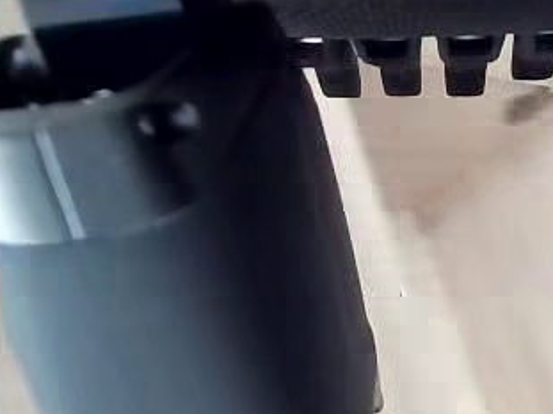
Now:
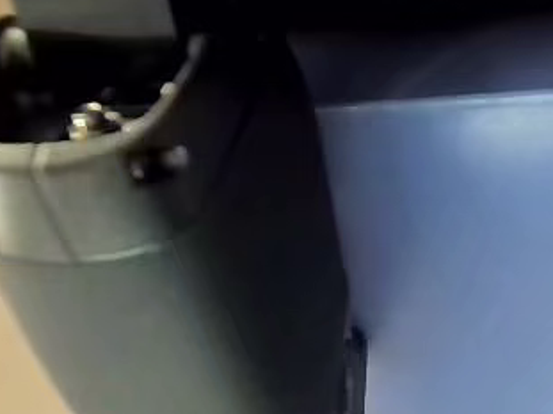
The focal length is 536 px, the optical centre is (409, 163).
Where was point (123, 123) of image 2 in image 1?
moved
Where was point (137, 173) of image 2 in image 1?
on the gripper
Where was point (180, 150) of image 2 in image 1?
on the gripper
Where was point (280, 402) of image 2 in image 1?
on the gripper
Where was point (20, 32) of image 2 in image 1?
on the gripper
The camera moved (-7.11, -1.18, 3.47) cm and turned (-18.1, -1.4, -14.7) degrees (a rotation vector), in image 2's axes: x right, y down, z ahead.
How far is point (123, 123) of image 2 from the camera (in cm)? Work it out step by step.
In image 1: it moved, so can't triangulate
Estimated depth ≈ 5.2 cm
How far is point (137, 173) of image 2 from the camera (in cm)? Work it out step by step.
In image 1: it moves with the camera, so can't triangulate
Estimated depth ≈ 4.9 cm
